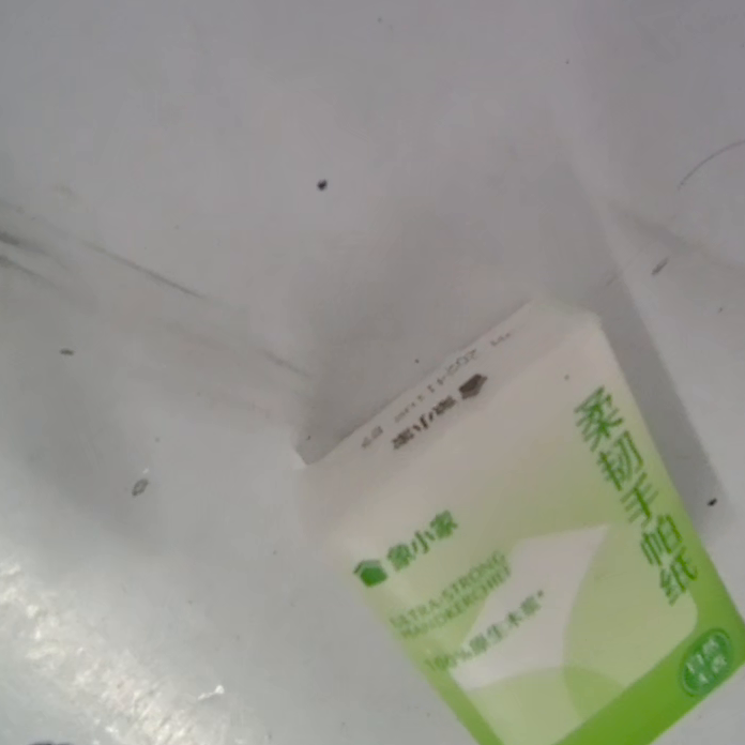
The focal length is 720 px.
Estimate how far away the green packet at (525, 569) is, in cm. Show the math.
Physical size ≈ 4.9 cm
Edge pixels: (411, 659), (662, 462)
Size in the image = √((662 − 411)² + (659 − 462)²) = 319 px
Depth = focal length × physical size ÷ size in the image = 720 × 4.9 ÷ 319 = 11.1 cm
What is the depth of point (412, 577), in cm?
10.7
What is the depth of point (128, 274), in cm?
11.1
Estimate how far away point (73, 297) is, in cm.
11.0
